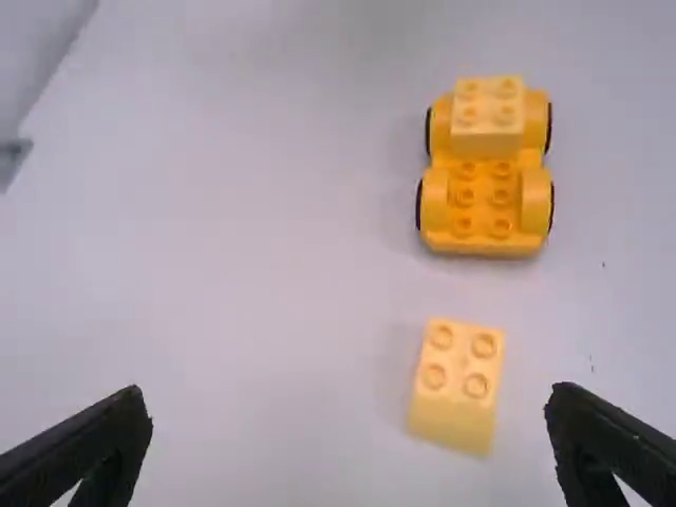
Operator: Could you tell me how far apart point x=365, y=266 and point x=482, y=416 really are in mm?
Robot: 92 millimetres
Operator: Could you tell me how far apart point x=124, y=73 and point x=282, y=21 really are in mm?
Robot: 146 millimetres
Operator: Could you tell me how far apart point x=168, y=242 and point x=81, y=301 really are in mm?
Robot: 65 millimetres
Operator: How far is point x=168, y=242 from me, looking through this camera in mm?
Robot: 257 millimetres
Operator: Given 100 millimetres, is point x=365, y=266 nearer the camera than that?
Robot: nope
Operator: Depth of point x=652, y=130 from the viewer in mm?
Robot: 210 millimetres
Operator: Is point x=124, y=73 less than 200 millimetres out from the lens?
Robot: nope
